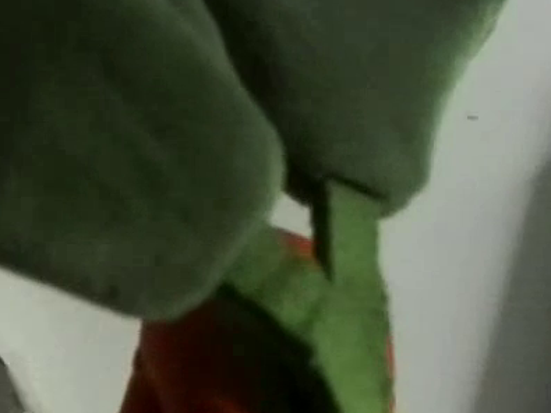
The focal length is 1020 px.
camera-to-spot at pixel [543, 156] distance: 294 mm
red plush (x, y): [201, 374]
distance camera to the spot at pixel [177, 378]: 123 mm
